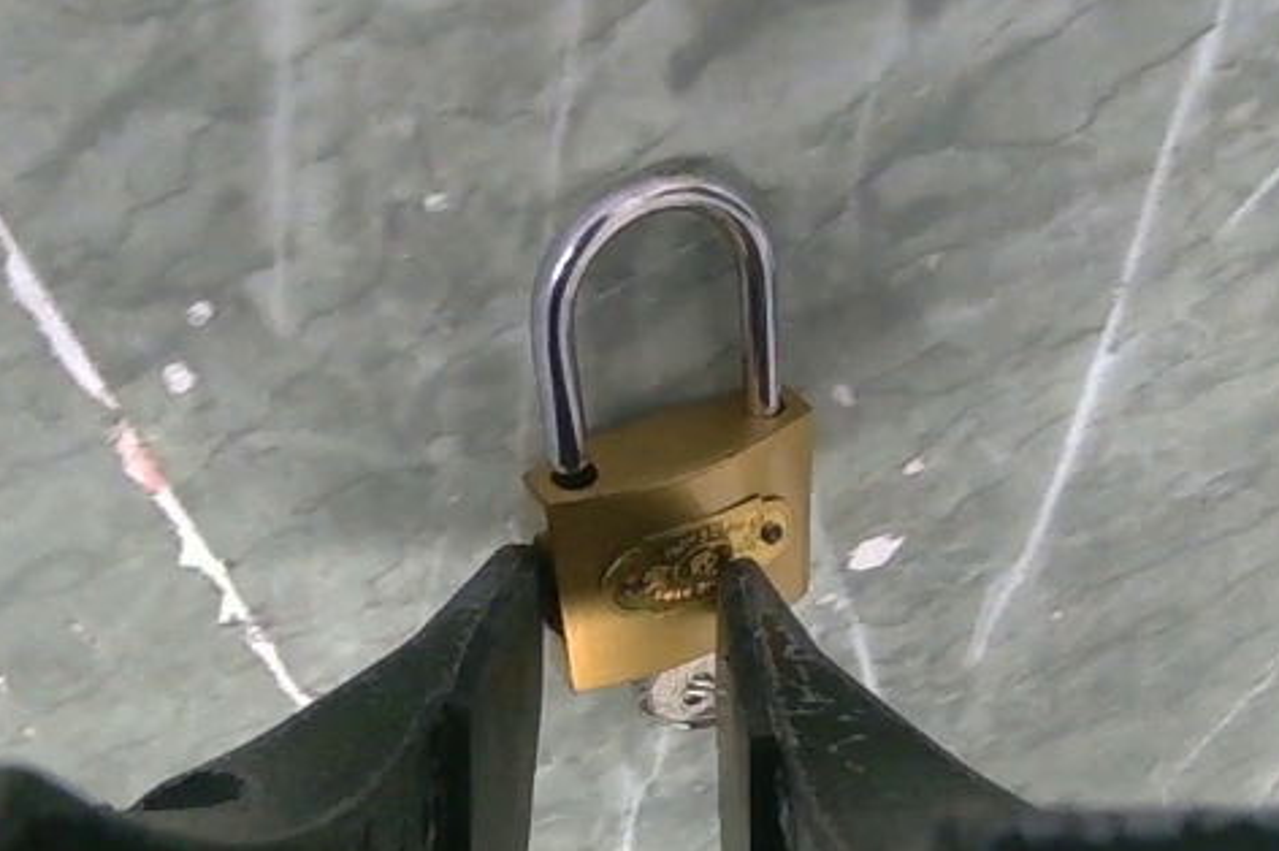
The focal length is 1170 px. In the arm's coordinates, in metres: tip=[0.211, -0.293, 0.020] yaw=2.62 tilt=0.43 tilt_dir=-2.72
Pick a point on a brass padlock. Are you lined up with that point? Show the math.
Brass padlock: pixel (673, 494)
Going straight down, the gripper lands at: (634, 572)
Gap right in the picture ≈ 0.004 m
Gap up in the picture ≈ 0.013 m
Picture right, in the arm's axes = (cos(yaw), sin(yaw)) = (cos(2.62), sin(2.62)) = (-0.867, 0.498)
Picture up, in the arm's axes = (-sin(yaw), cos(yaw)) = (-0.498, -0.867)
Move = gap right · picture right + gap up · picture up = 0.004 · (-0.867, 0.498) + 0.013 · (-0.498, -0.867) = (-0.010, -0.009) m
Target = tip + move = (0.211, -0.293) + (-0.010, -0.009) = (0.201, -0.302) m
Distance to move = √((-0.010)² + (-0.009)²) = 0.013 m
Lined up (within 0.02 m)? 0.013 < 0.02, so yes
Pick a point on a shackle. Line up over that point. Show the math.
Shackle: pixel (673, 185)
Going straight down, the gripper lands at: (634, 572)
Gap right in the picture ≈ 0.007 m
Gap up in the picture ≈ 0.048 m
Picture right, in the arm's axes = (cos(yaw), sin(yaw)) = (cos(2.62), sin(2.62)) = (-0.867, 0.498)
Picture up, in the arm's axes = (-sin(yaw), cos(yaw)) = (-0.498, -0.867)
Move = gap right · picture right + gap up · picture up = 0.007 · (-0.867, 0.498) + 0.048 · (-0.498, -0.867) = (-0.030, -0.038) m
Target = tip + move = (0.211, -0.293) + (-0.030, -0.038) = (0.181, -0.331) m
Distance to move = √((-0.030)² + (-0.038)²) = 0.048 m
Lined up before moving (within 0.02 m)? 0.048 ≥ 0.02, so no
